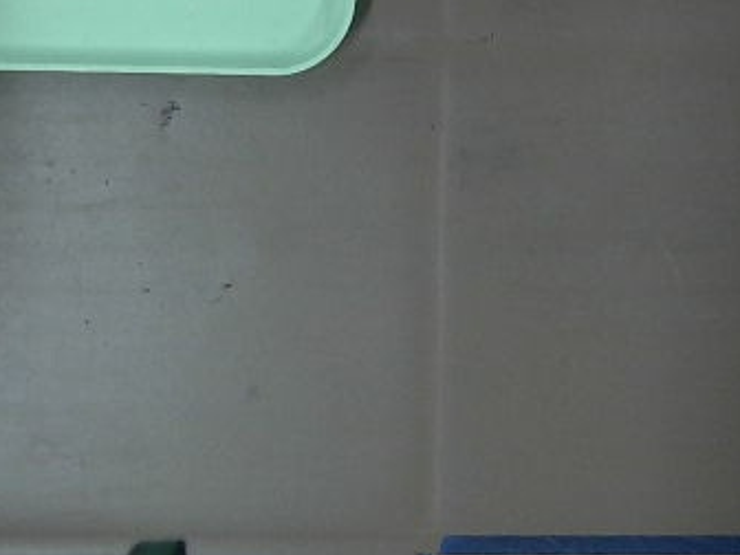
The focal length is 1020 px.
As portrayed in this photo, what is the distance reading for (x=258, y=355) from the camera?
0.483m

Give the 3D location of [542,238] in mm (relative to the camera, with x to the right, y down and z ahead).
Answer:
(79, -18, 463)

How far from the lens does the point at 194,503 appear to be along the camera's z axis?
50.5 cm

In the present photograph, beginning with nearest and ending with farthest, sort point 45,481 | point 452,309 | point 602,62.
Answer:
point 602,62, point 452,309, point 45,481

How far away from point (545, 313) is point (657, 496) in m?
0.108

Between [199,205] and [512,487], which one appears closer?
[199,205]

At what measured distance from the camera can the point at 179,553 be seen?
14.9 cm

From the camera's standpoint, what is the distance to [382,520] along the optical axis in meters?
0.504

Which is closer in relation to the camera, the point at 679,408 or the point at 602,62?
the point at 602,62

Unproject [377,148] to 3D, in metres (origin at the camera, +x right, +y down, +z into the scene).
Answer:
(0.003, -0.058, 0.454)

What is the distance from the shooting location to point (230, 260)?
0.471 metres

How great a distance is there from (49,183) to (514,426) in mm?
241

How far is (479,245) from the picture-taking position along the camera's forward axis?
0.465m

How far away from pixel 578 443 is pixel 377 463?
9.6cm

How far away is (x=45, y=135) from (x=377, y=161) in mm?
148

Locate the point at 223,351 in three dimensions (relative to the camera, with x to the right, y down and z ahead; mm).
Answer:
(-68, 34, 483)

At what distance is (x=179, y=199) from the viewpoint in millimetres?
463

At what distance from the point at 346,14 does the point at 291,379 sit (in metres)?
0.172

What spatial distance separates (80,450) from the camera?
499 mm

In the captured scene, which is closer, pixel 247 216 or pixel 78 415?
pixel 247 216

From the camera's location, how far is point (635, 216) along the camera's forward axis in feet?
1.504

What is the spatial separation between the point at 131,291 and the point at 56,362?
0.050m

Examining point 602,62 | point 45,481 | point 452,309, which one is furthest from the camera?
point 45,481
